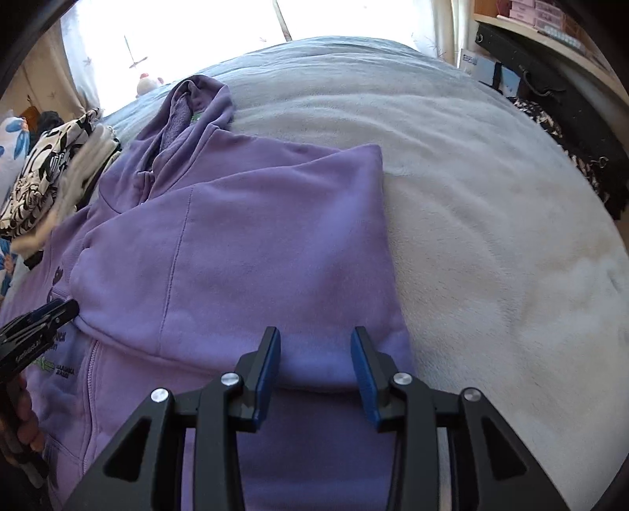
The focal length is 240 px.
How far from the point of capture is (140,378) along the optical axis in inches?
4.73

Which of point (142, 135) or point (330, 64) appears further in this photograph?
point (330, 64)

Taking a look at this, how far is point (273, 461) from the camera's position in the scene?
0.308ft

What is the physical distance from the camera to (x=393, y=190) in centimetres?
18.9

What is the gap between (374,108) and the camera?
0.875 ft

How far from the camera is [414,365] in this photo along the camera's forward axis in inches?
4.75

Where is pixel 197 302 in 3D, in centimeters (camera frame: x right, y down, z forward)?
(-7.8, 2.2, 14.5)

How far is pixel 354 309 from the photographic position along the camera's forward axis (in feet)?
0.424

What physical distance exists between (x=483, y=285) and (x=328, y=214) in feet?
0.400

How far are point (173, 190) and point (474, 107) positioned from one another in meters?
0.473

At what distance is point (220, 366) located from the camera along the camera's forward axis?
0.121 meters

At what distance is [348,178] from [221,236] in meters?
0.109

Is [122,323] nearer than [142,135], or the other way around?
[122,323]

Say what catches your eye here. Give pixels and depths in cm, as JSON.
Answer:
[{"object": "hoodie", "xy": [244, 252], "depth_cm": 16.1}, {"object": "pale grey blanket", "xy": [491, 236], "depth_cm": 15.5}]

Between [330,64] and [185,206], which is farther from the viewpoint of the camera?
[330,64]

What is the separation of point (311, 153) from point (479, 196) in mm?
165

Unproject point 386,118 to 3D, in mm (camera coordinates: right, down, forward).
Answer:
(89, -190, 249)

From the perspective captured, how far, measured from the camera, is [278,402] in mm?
111
